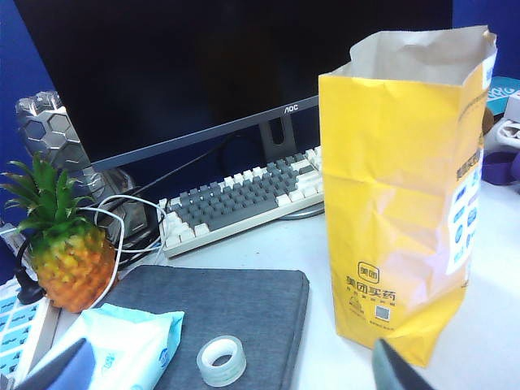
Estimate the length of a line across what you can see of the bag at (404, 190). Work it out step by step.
True size ≈ 12.1 cm
Opposite edges: (324, 181), (476, 198)
Apparent size = √((476 − 324)² + (198 − 181)²) = 153 px
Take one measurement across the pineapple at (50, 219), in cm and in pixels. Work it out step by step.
True size ≈ 20.4 cm
Opposite edges: (18, 162), (95, 299)
Apparent size = √((95 − 18)² + (299 − 162)²) = 157 px
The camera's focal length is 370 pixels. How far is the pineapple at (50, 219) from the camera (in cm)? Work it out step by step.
Distance from the camera = focal length × true size / apparent size = 370 × 20.4 / 157 = 48.1 cm
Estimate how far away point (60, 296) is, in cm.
50.2
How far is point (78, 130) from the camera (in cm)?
50.4
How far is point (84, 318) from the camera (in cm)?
41.9
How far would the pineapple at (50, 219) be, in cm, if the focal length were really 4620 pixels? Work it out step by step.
Distance from the camera = focal length × true size / apparent size = 4620 × 20.4 / 157 = 600.3 cm
